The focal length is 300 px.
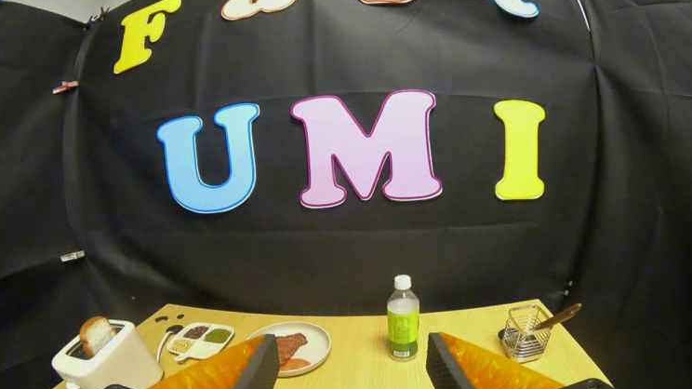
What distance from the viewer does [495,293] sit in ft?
2.55

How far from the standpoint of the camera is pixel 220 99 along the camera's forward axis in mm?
757

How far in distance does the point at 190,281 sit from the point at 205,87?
2.218 ft

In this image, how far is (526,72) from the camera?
68.5 cm

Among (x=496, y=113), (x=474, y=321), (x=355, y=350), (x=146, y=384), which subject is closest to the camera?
(x=146, y=384)

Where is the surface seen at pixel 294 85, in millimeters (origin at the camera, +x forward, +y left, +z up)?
(738, 134, 327)

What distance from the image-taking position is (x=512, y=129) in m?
0.71

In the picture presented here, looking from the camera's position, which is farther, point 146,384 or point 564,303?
point 564,303

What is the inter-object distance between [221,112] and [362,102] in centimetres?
37.8

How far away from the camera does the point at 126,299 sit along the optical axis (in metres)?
0.88

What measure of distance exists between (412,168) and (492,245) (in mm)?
331

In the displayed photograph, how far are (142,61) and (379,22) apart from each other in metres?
0.77

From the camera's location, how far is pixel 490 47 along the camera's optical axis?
684mm

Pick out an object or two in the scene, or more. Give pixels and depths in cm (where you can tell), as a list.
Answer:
- bottle (403, 318): 50.2 cm
- wire basket (525, 332)
- boxy white toaster (106, 360)

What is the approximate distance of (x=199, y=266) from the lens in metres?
0.84

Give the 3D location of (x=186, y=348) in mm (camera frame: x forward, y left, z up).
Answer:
(572, 392, -414)

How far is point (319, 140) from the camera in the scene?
753 millimetres
